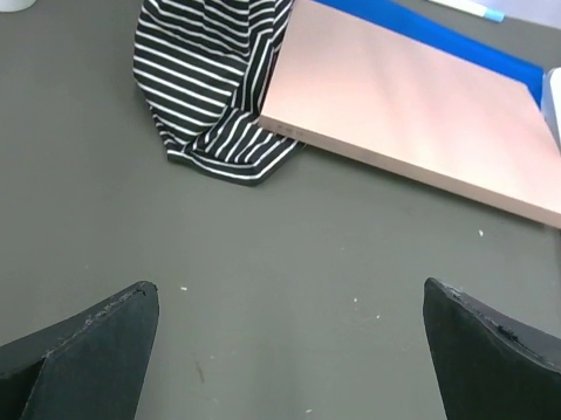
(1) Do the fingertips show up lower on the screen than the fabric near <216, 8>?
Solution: yes
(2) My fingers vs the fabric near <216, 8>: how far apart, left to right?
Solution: left: 51 millimetres
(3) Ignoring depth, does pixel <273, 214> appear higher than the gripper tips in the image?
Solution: yes
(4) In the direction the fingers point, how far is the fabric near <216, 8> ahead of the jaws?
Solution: ~237 millimetres
